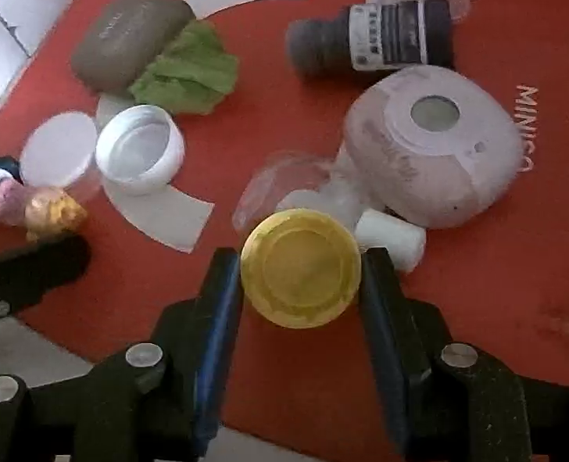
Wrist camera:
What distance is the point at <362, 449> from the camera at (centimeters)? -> About 11.8 centimeters from the camera.
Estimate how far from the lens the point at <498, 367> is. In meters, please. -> I'd estimate 0.076 meters.
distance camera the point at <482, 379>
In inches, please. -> 2.9 inches, roughly.
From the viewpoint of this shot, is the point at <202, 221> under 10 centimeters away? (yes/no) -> no
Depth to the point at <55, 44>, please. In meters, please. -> I'd estimate 0.217 meters.
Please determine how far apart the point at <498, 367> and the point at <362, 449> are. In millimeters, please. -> About 56 millimeters.
